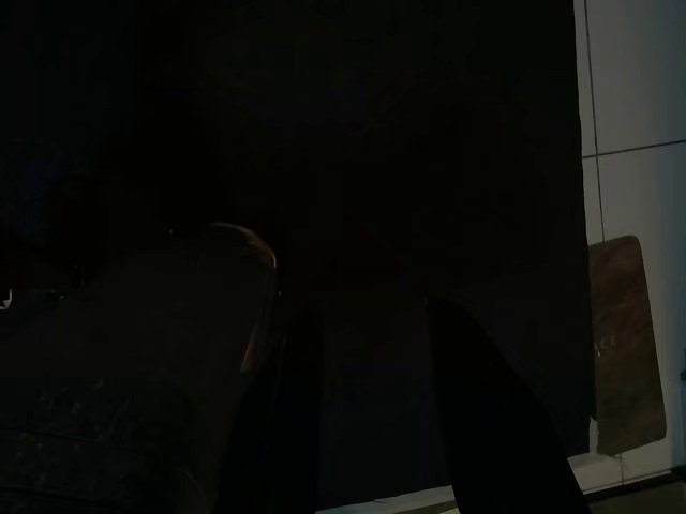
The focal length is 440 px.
<question>Could you figure out which of the surface at <317, 58> and the surface at <577, 454> is farther away?</question>
<answer>surface at <577, 454></answer>
<question>What depth would a depth sensor at the camera report for the surface at <358, 139> in inches? Round it. Digits only.</question>
<answer>21</answer>
<question>Give me the depth of the surface at <369, 73>. In inches, please. Round it. Digits only.</question>
<answer>21</answer>
<question>How far into the scene is the surface at <313, 148>, counting from the camera in inches? Round it. Digits only.</question>
<answer>21</answer>
<question>Give the depth of the surface at <66, 142> relative to the camera. In inches, please. Round it. Digits only.</question>
<answer>22</answer>
